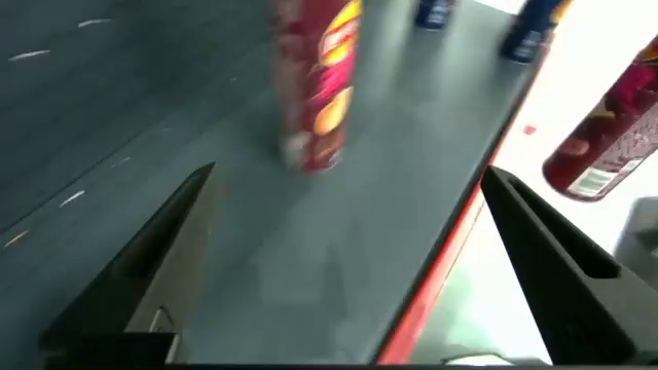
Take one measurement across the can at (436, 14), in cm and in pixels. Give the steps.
Physical span ≈ 5.1 cm
Opposite edges: (416, 14), (450, 14)
Span in pixels = 450 - 416 = 34 px
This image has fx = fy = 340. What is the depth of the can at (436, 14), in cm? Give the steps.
Distance from the camera = focal length · physical span / span in pixels = 340 · 5.1 / 34 = 51.0 cm
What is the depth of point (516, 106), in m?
0.439
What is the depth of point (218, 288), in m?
0.301
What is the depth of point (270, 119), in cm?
41.7
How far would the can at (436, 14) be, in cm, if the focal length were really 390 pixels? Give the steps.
Distance from the camera = focal length · physical span / span in pixels = 390 · 5.1 / 34 = 58.5 cm
